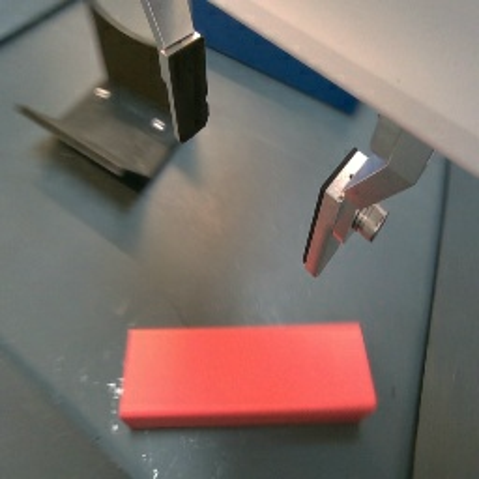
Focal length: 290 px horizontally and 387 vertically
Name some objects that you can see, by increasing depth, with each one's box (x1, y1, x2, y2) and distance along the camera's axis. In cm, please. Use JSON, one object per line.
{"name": "red rectangular block", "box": [120, 322, 376, 428], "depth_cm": 17.9}
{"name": "black metal bracket", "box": [19, 2, 178, 180], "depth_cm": 30.1}
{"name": "blue block", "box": [191, 0, 357, 112], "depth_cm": 36.6}

